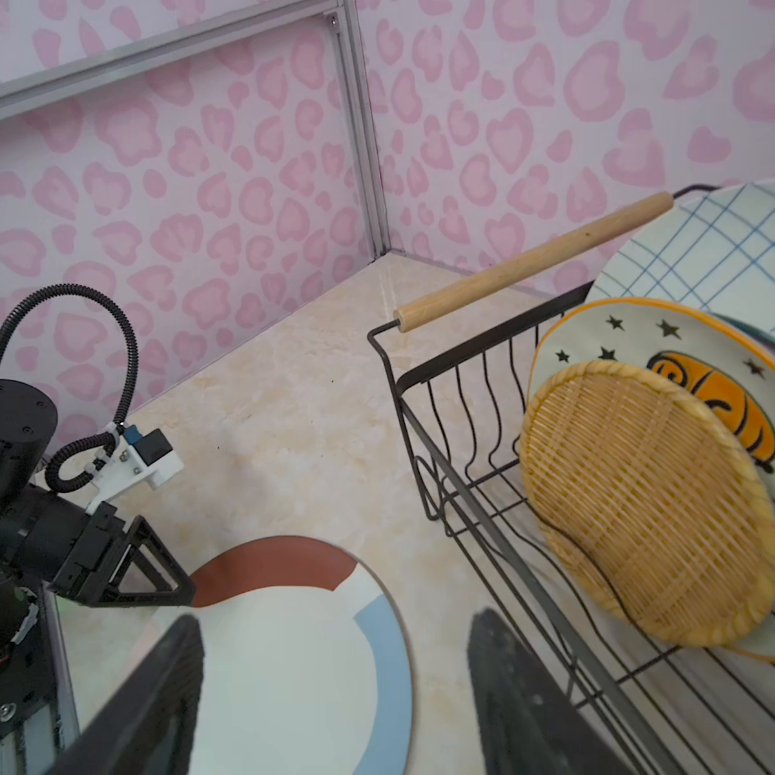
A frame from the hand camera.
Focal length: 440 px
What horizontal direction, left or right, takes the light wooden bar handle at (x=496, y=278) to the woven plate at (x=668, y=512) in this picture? right
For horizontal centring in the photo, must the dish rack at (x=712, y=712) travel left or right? left
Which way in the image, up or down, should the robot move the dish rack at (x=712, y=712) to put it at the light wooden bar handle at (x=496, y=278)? up
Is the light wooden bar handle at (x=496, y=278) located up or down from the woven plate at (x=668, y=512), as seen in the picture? up
